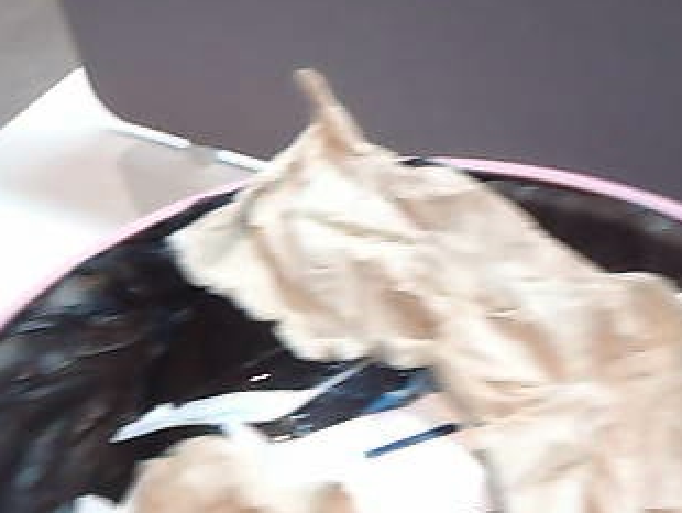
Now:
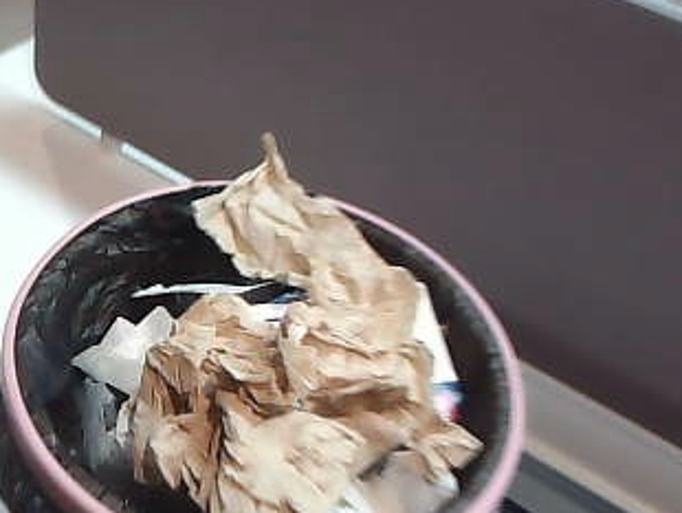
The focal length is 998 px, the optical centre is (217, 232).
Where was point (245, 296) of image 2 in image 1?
[304, 413]
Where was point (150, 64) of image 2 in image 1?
[211, 32]
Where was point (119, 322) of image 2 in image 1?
[87, 507]
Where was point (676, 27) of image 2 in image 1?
out of view
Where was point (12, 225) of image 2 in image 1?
hidden
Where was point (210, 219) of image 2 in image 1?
[220, 259]
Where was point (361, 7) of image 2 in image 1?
out of view
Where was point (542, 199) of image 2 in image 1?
out of view
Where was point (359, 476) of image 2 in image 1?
out of view
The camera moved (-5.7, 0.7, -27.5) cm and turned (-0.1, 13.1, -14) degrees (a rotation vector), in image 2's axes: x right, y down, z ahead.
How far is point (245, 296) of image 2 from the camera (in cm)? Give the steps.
Match in image 1: (304, 413)
Lens distortion: small
With the camera's turn undone = (304, 413) rotated by (0.1, -13.1, 14) degrees = (30, 401)
Parallax in x = 30 - 245 = -215 px
Pixels from centre = 30 - 217 = -187 px
Depth = (focal length * move right - pixels from centre * move ahead) / parallax = (998 * (-5.7) - (-187) * (-27.5)) / (-215) = (-5688.6 - 5142.5) / (-215) = -10831.1 / (-215) = 50.4 cm
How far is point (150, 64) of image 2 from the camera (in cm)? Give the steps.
Match in image 1: (211, 32)
Lens distortion: small
With the camera's turn undone = (211, 32) rotated by (0.1, -13.1, 14) degrees = (32, 2)
Parallax in x = 32 - 150 = -118 px
Pixels from centre = 32 - 217 = -185 px
Depth = (focal length * move right - pixels from centre * move ahead) / parallax = (998 * (-5.7) - (-185) * (-27.5)) / (-118) = (-5688.6 - 5087.5) / (-118) = -10776.1 / (-118) = 91.3 cm
